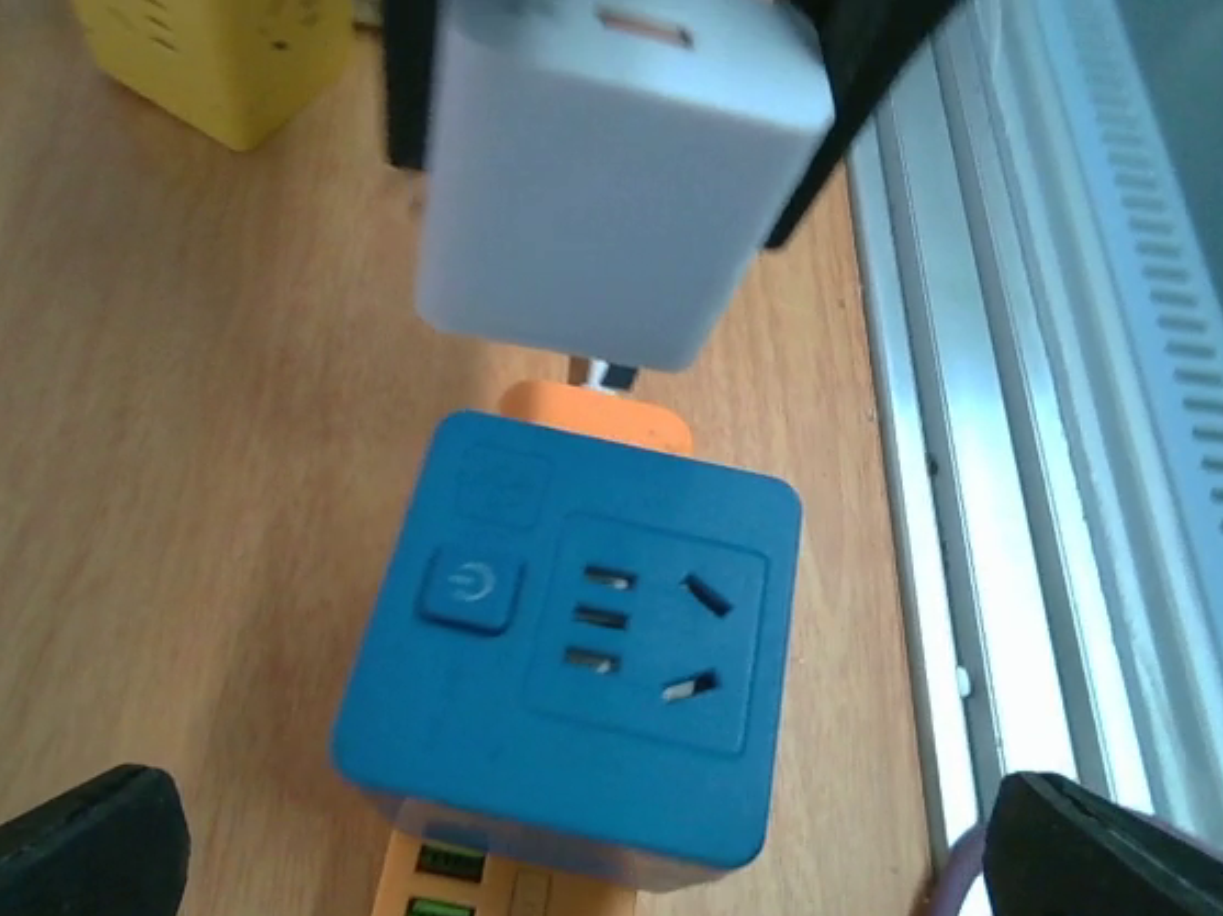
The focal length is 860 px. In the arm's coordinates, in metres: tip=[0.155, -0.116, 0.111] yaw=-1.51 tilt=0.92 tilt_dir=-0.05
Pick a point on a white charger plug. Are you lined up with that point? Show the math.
White charger plug: pixel (624, 139)
Going straight down, the gripper lands at: (569, 835)
Offset right in the picture ≈ 0.000 m
Offset up in the picture ≈ 0.078 m
Picture right, in the arm's axes = (cos(yaw), sin(yaw)) = (cos(-1.51), sin(-1.51)) = (0.061, -0.998)
Picture up, in the arm's axes = (-sin(yaw), cos(yaw)) = (0.998, 0.061)
Move = offset right × picture right + offset up × picture up = 0.000 × (0.061, -0.998) + 0.078 × (0.998, 0.061) = (0.078, 0.005) m
Goal = tip + move = (0.155, -0.116) + (0.078, 0.005) = (0.233, -0.111) m
Length of the move = √(0.078² + 0.005²) = 0.078 m
Lined up (within 0.02 m)? 0.078 ≥ 0.02, so no
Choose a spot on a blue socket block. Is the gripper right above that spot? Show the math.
Blue socket block: pixel (567, 693)
Going straight down, the gripper lands at: (569, 835)
Offset right in the picture ≈ -0.001 m
Offset up in the picture ≈ 0.018 m
Picture right, in the arm's axes = (cos(yaw), sin(yaw)) = (cos(-1.51), sin(-1.51)) = (0.061, -0.998)
Picture up, in the arm's axes = (-sin(yaw), cos(yaw)) = (0.998, 0.061)
Move = offset right × picture right + offset up × picture up = -0.001 × (0.061, -0.998) + 0.018 × (0.998, 0.061) = (0.018, 0.002) m
Goal = tip + move = (0.155, -0.116) + (0.018, 0.002) = (0.173, -0.114) m
Length of the move = √(0.018² + 0.002²) = 0.018 m
Lined up (within 0.02 m)? 0.018 < 0.02, so yes
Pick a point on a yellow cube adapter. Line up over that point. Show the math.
Yellow cube adapter: pixel (233, 62)
Going straight down, the gripper lands at: (569, 835)
Offset right in the picture ≈ -0.093 m
Offset up in the picture ≈ 0.204 m
Picture right, in the arm's axes = (cos(yaw), sin(yaw)) = (cos(-1.51), sin(-1.51)) = (0.061, -0.998)
Picture up, in the arm's axes = (-sin(yaw), cos(yaw)) = (0.998, 0.061)
Move = offset right × picture right + offset up × picture up = -0.093 × (0.061, -0.998) + 0.204 × (0.998, 0.061) = (0.198, 0.105) m
Goal = tip + move = (0.155, -0.116) + (0.198, 0.105) = (0.353, -0.011) m
Length of the move = √(0.198² + 0.105²) = 0.224 m
Already lined up (within 0.02 m)? 0.224 ≥ 0.02, so no
